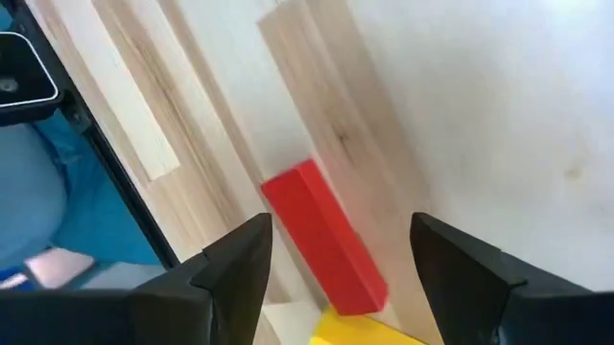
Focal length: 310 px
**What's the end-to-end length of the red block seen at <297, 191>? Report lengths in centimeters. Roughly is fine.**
7 cm

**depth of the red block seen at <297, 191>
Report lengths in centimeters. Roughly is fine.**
13 cm

